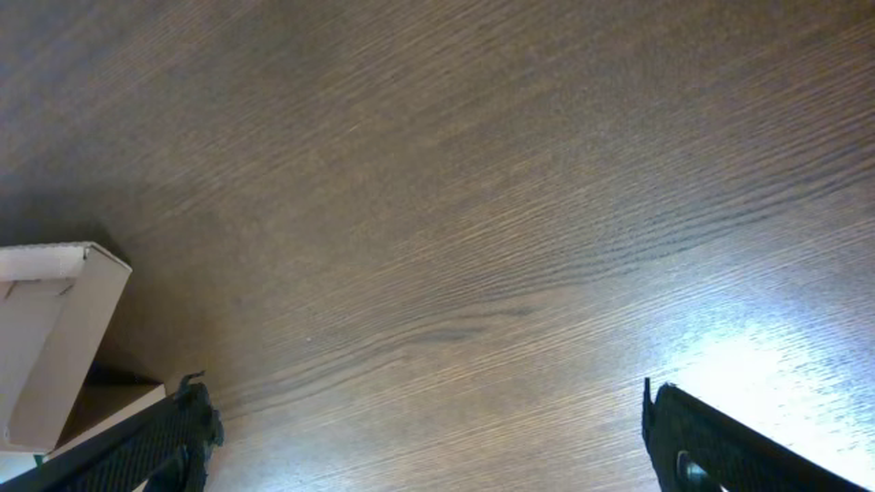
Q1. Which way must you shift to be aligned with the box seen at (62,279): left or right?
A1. I'm going with left.

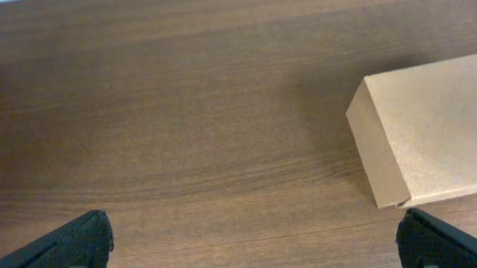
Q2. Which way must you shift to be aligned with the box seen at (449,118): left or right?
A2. I'm going with right.

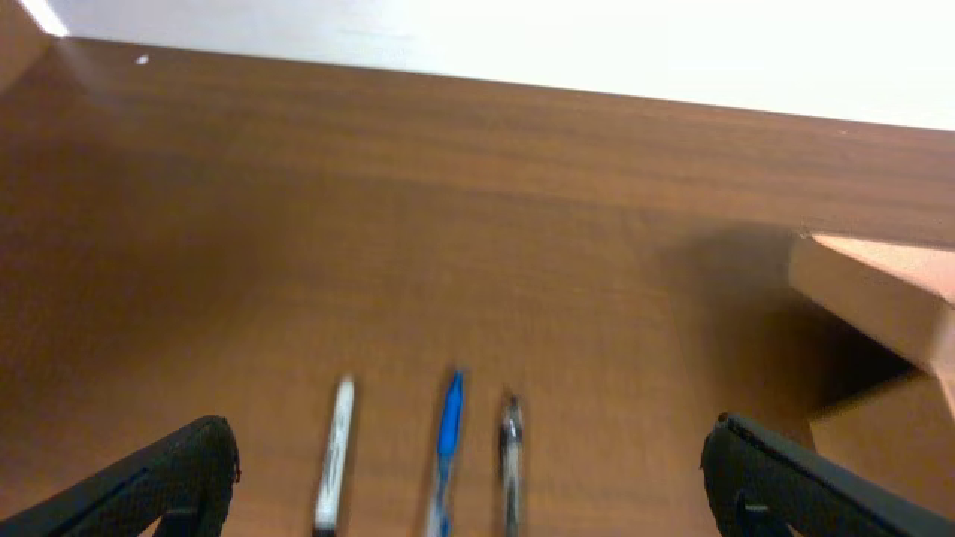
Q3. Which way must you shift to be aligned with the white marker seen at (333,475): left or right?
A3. I'm going with left.

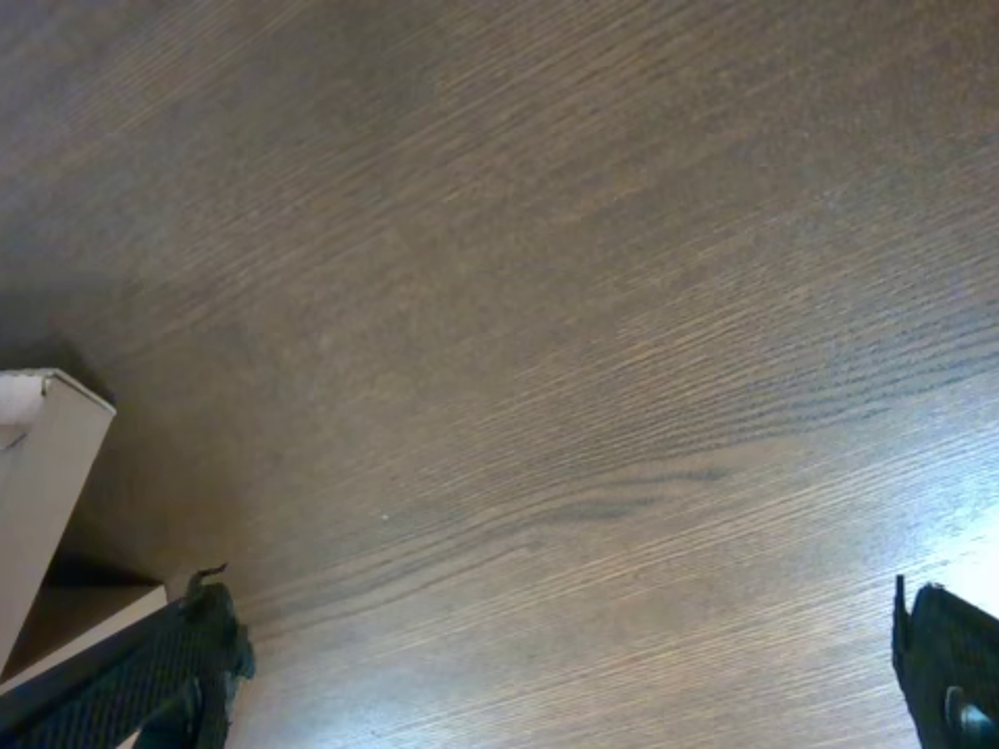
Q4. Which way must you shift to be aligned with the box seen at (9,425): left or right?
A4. I'm going with left.

